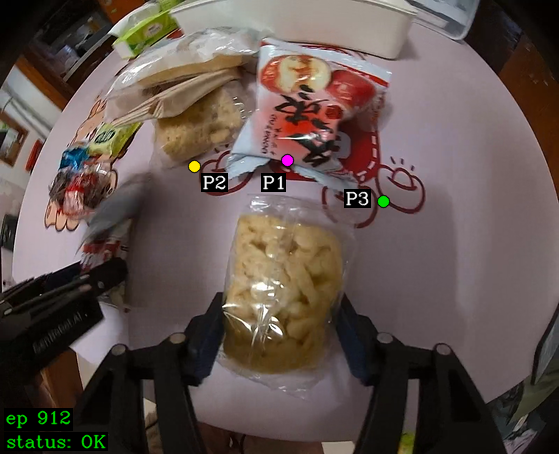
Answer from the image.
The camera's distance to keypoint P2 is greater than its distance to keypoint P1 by 4.3 centimeters.
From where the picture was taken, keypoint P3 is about 13.6 centimeters away.
